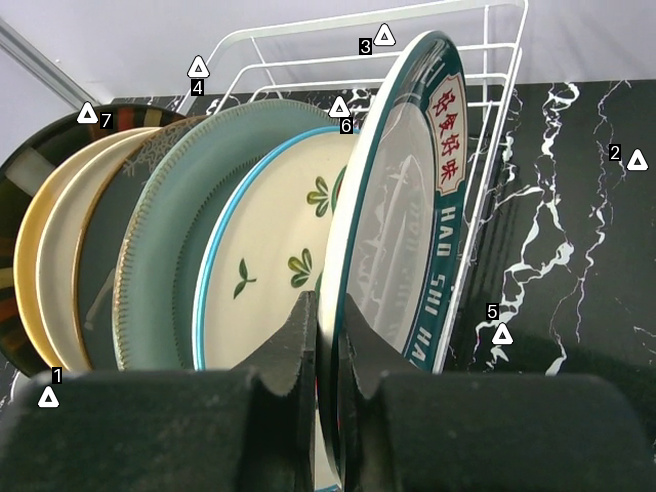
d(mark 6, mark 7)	29.6cm.
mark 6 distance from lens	48.8cm.
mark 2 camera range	32.5cm.
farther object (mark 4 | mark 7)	Mark 4.
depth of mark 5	30.2cm.
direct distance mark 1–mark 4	61.9cm.
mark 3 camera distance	40.0cm.
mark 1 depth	3.3cm.
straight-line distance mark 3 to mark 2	25.4cm.
